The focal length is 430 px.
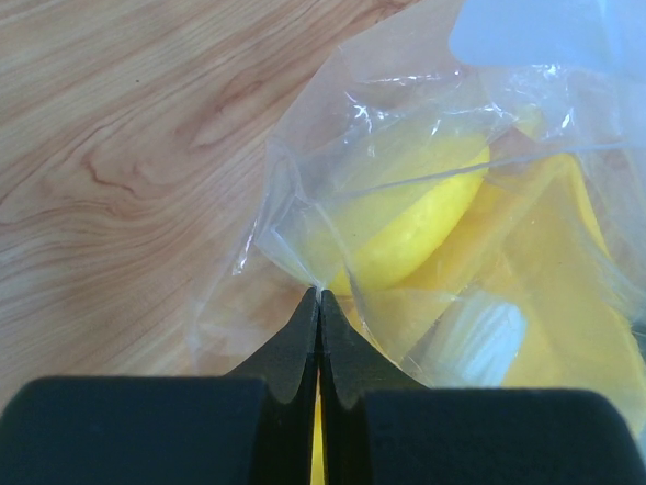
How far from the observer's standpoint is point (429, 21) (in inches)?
10.06

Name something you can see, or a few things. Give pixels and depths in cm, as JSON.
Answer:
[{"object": "zip-top bag", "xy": [403, 109], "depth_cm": 25.7}]

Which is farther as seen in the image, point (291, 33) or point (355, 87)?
point (355, 87)

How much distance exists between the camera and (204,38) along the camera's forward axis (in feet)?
0.633

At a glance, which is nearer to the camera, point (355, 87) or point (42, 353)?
point (42, 353)

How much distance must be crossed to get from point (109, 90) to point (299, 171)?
9.6 centimetres

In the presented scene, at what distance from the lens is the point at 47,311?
176mm

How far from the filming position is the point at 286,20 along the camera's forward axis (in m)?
0.211

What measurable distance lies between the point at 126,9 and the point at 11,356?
15.0 cm

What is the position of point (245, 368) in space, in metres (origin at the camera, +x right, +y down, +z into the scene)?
(-0.015, 0.024, 0.082)

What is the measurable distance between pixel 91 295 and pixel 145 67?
0.101 meters

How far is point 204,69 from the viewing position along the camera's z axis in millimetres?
195

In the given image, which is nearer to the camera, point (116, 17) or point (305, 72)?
point (116, 17)

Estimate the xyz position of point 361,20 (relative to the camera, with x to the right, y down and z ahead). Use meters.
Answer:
(0.021, -0.121, 0.231)

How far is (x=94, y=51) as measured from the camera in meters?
0.173

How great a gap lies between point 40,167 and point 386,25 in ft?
0.621

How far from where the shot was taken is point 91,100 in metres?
0.174

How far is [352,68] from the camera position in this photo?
23.7 centimetres
